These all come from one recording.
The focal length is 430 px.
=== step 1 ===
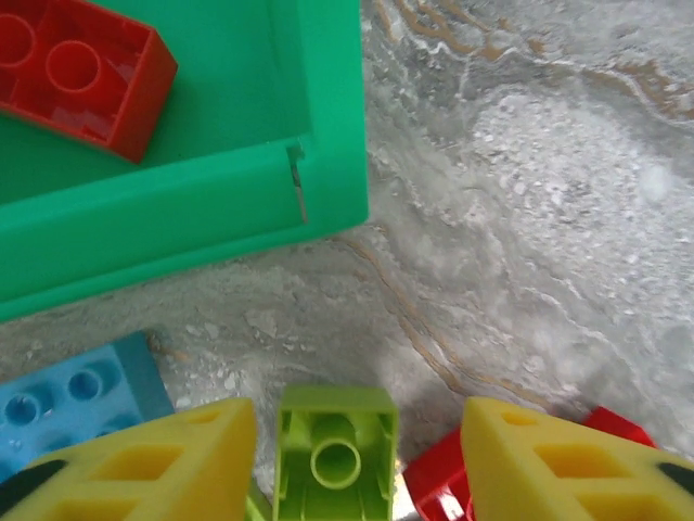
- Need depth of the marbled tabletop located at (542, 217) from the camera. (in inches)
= 5.5
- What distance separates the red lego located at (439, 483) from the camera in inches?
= 4.5
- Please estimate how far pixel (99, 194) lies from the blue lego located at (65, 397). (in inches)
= 2.4
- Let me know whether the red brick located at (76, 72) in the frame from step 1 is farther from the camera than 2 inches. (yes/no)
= yes
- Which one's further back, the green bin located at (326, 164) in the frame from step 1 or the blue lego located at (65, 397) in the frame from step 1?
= blue lego
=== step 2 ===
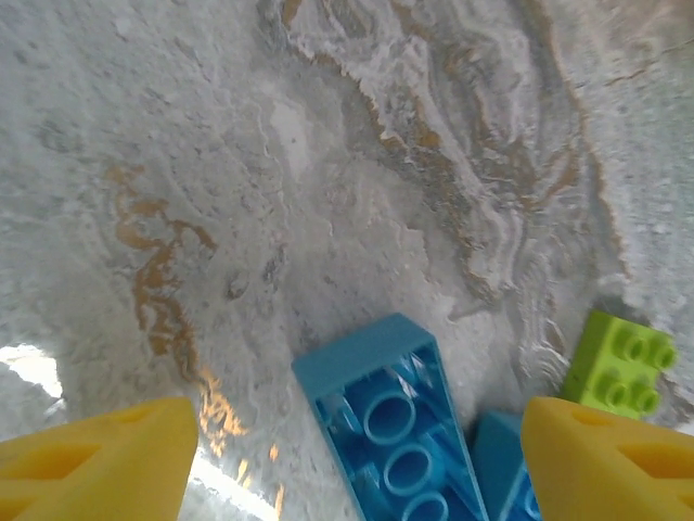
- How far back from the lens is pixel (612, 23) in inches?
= 4.9
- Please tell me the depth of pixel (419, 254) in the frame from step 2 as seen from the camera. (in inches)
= 4.7
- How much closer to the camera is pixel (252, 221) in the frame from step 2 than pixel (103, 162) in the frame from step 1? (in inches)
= 0.9
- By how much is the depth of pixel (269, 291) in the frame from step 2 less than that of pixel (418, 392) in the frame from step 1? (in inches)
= 1.2
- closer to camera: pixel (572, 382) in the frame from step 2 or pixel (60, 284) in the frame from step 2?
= pixel (60, 284) in the frame from step 2
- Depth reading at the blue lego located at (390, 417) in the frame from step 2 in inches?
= 4.0
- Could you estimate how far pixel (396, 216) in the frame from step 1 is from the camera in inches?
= 5.3
